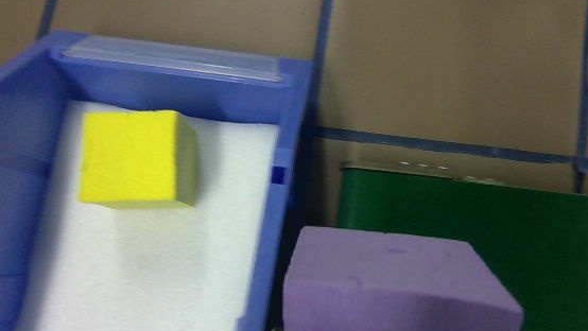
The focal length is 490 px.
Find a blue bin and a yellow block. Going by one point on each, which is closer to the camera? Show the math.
Blue bin: pixel (131, 74), depth ≈ 35.5 cm
Yellow block: pixel (140, 160), depth ≈ 31.4 cm
Depths: 31.4 < 35.5
Closer: yellow block
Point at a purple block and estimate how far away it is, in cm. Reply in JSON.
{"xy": [399, 321], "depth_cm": 14.0}
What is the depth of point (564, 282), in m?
0.345
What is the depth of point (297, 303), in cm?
13.9
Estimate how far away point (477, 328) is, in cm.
13.5
